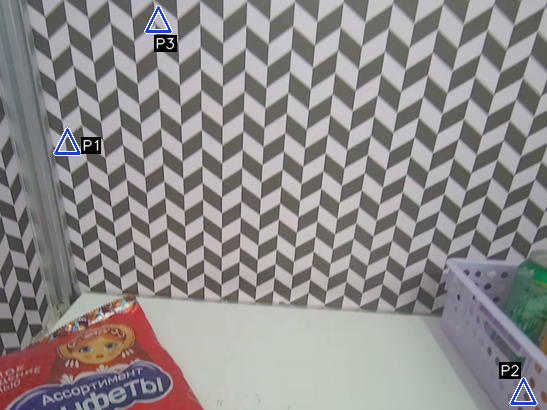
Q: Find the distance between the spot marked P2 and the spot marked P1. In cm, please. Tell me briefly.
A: 53.4 cm or so.
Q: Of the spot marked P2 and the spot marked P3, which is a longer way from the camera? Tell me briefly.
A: It's the spot marked P3.
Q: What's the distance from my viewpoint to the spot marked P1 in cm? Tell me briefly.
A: Estimated at 44.6 cm.
